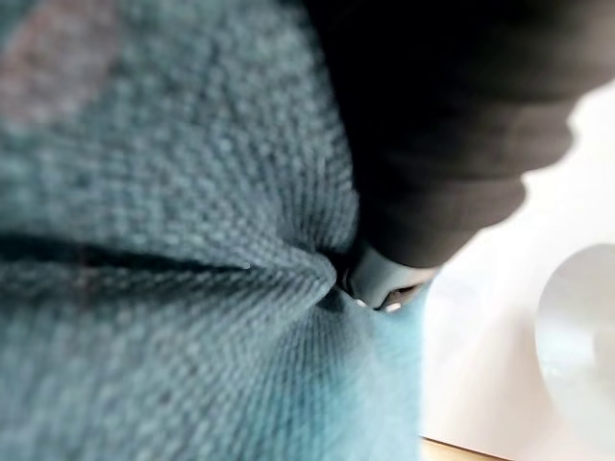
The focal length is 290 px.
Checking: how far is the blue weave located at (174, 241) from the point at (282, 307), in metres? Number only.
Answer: 0.031
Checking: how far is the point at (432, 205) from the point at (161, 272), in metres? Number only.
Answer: 0.060
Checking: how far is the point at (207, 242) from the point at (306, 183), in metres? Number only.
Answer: 0.025
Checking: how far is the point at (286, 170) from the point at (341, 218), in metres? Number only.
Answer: 0.019
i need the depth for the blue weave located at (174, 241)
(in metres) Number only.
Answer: 0.058
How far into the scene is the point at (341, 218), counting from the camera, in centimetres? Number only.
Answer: 7.5
